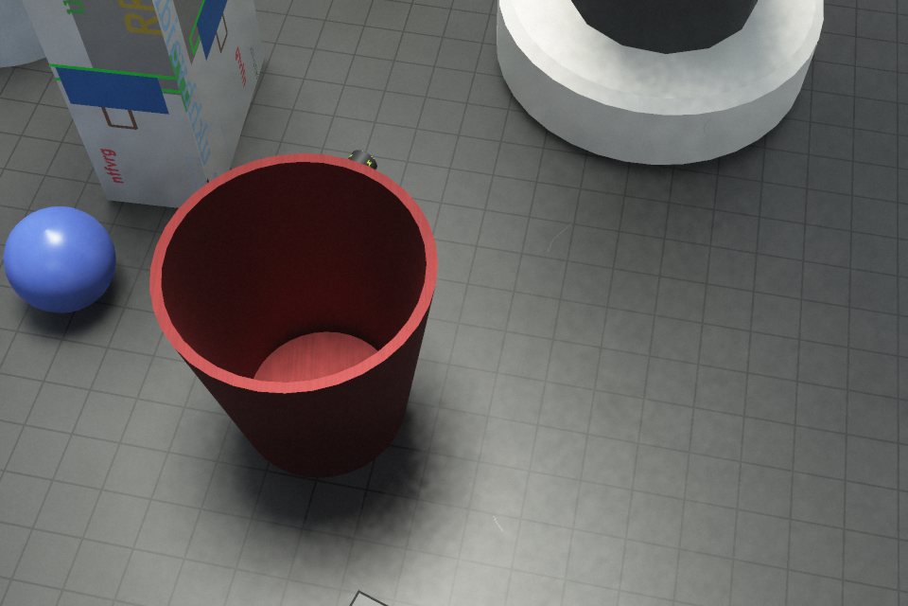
need distance the cup at (301, 305) to the surface at (635, 93)
(in mm) No need to be exact. Use a full sentence.
The straight-line distance between the cup at (301, 305) and the surface at (635, 93) is 135 mm.
Which is the closer of the two, the surface at (303, 138) or the surface at (399, 422)? Use a full sentence.
Comparing the surface at (303, 138) and the surface at (399, 422), the smaller distance from the camera belongs to the surface at (399, 422).
The cup at (301, 305) — depth, in mm? No need to be exact. Use a full sentence.
The image puts the cup at (301, 305) at a depth of 368 mm.
